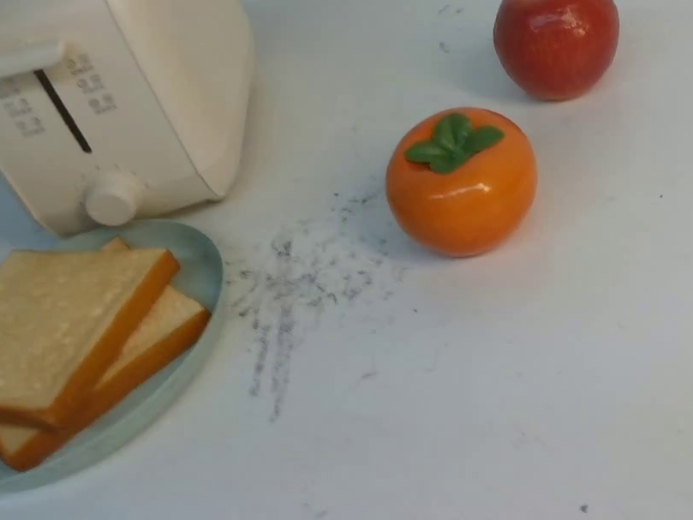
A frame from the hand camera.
[request] Going by the picture, should the persimmon at <462, 167> be shifted left or right to make it more off-centre?
[reply] right
[request] Which side edge of the image does the toast at <8, 367> fail to be nearer to than the persimmon at <462, 167>, right or left?
[reply] right
